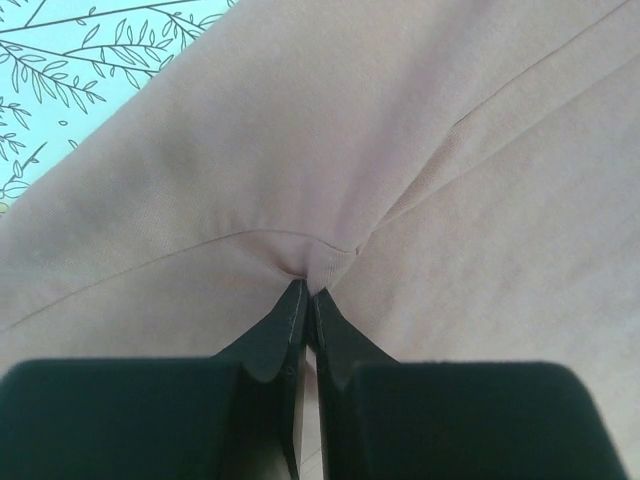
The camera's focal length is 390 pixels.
Q: What's the range from the camera to the spot at [230, 156]?
(A) 14.0 cm
(B) 25.7 cm
A: A
Q: Is the distance from the camera to the spot at [592, 215] greater than the distance to the spot at [118, 339]?
(A) No
(B) Yes
A: A
Q: So how far away from us is the spot at [358, 407] in this picture?
(A) 1.5 cm
(B) 3.0 cm
(C) 0.8 cm
A: B
Q: If I'm looking through this camera, how far away is the spot at [297, 304]?
(A) 11.5 cm
(B) 22.7 cm
A: A
Q: what depth is the spot at [235, 160] at
(A) 7.8 cm
(B) 2.4 cm
(C) 4.4 cm
(D) 14.0 cm
A: D
